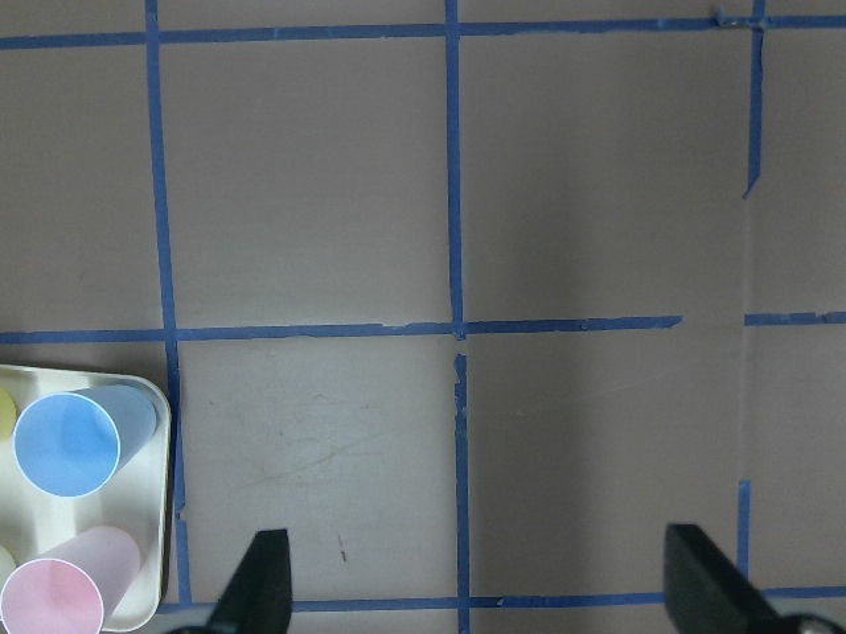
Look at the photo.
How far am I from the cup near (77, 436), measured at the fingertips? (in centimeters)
43.5

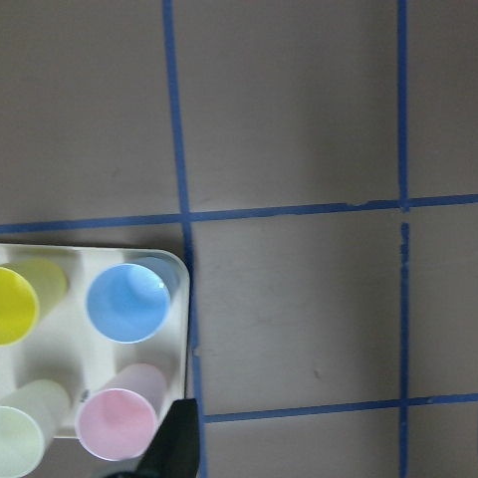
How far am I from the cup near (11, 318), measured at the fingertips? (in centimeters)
42.5

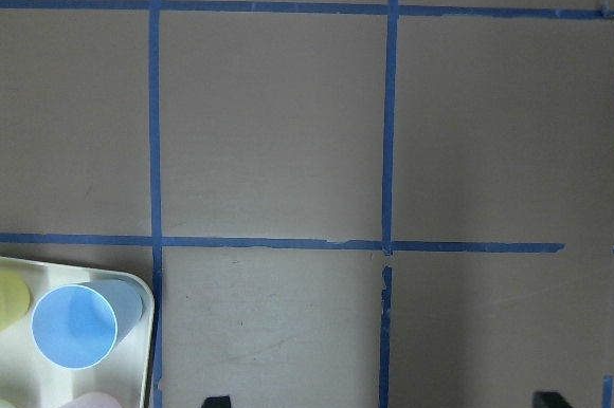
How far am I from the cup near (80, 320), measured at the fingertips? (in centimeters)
42.2

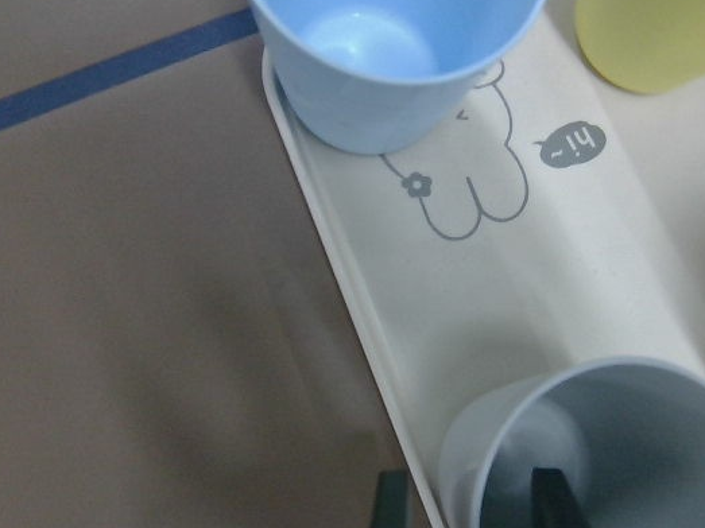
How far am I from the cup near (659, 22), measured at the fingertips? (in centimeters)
15.3

